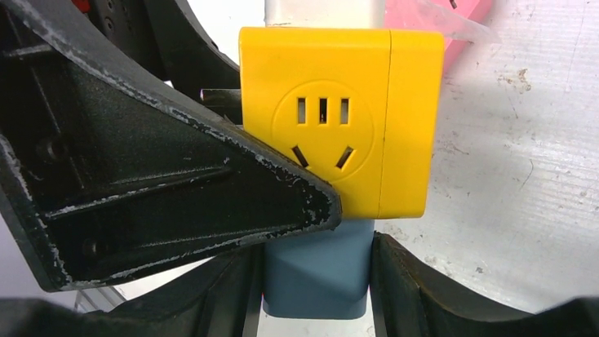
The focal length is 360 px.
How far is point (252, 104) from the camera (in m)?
0.102
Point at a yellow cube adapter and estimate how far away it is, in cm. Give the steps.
Position in the image: (339, 85)
Opposite edges: (243, 121), (434, 125)
Span in pixels = √((434 − 243)² + (125 − 121)²) = 191 px
True span ≈ 5.6 cm
Distance from the camera = focal length × true span ÷ span in pixels = 360 × 5.6 ÷ 191 = 10.6 cm
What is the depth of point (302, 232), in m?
0.110
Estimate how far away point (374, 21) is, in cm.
11.3
